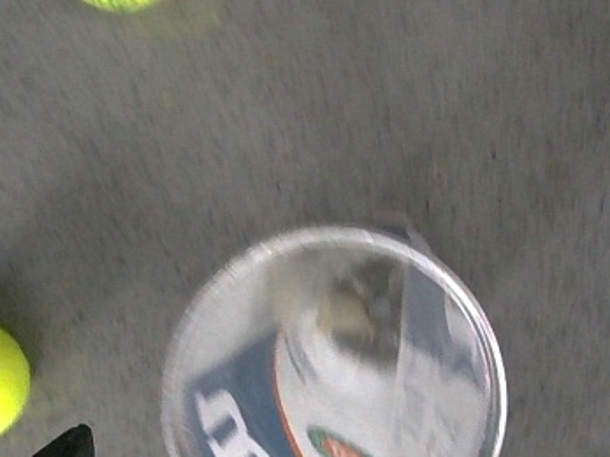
Compute the norm of the vector from point <331, 69> to point <503, 236>. (in cm) Round it. Reply in plain English. -> Roughly 12 centimeters in a straight line.
Estimate the real-world distance between point <206, 104> and point <71, 152>. (in cm) Round it. Reply in plain English. -> They're about 8 centimeters apart.
Find the real distance, not the image one, between point <515, 331> and point <11, 445>. (in cm) Round it. Reply in plain English. -> ~29 centimeters
What depth does the camera see point <206, 104> at? (in cm) Round it. Reply in plain English. -> Roughly 39 centimeters.
How far is point <515, 331> from me, looking through this camera? (in cm) Round it. Reply in plain English. -> I'd estimate 35 centimeters.
Can you tell how far point <71, 152> is from the camera? (in cm) Round it. Reply in plain English. -> Around 40 centimeters.
Point <11, 445> is how far from the camera? (in cm) Round it. Reply in plain English. -> Its depth is about 39 centimeters.
